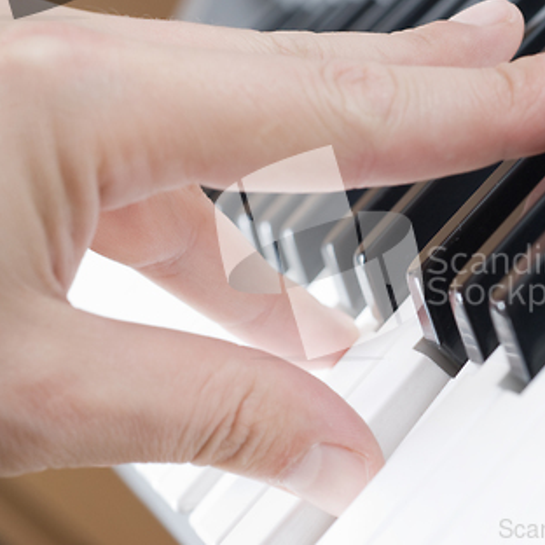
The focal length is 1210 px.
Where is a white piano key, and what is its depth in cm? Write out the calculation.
Location: (397, 395)
Edge pixels: (372, 430), (425, 357)
Size in pixels = √((425 - 372)² + (430 - 357)²) = 90 px
Real size ≈ 1.6 cm
Distance from the camera = focal length · real size / size in pixels = 1210 · 1.6 / 90 = 21.5 cm
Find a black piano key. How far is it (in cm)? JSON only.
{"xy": [467, 243], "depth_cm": 20.5}
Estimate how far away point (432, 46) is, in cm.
24.9
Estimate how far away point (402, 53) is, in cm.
25.1
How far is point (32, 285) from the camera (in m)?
0.189
